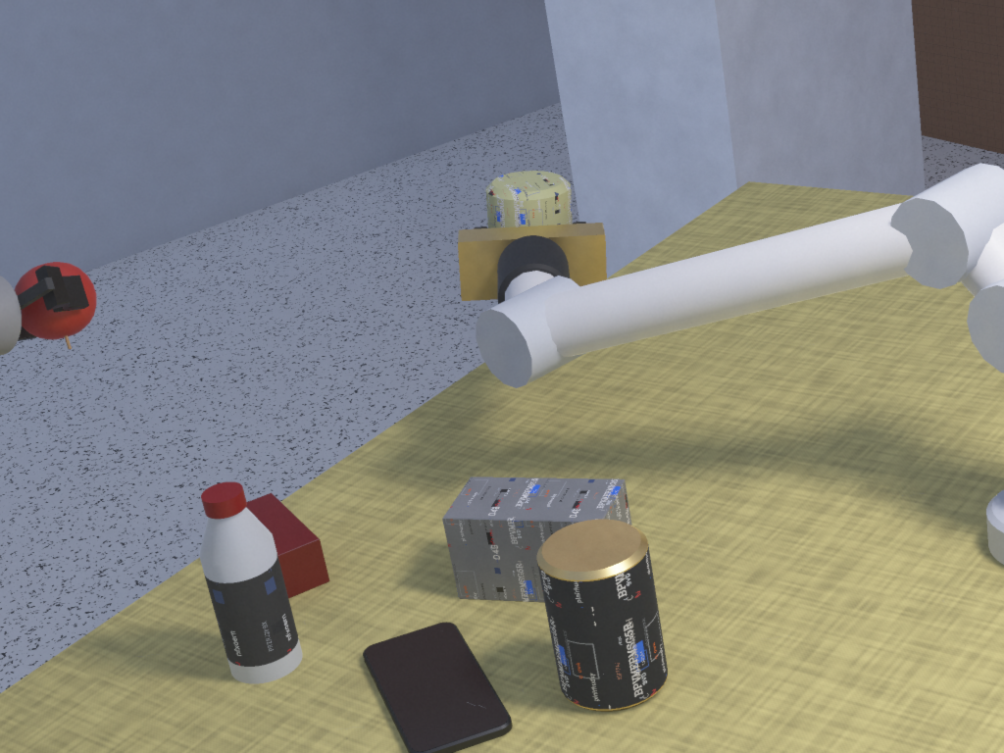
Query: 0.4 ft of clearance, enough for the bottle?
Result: yes
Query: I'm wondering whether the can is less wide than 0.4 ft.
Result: yes
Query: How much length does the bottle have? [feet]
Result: Probably 0.5 ft.
